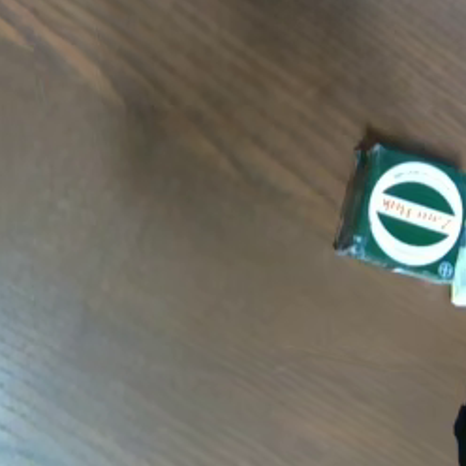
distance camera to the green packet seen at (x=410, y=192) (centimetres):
33.1
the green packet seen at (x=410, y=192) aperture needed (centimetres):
6.4
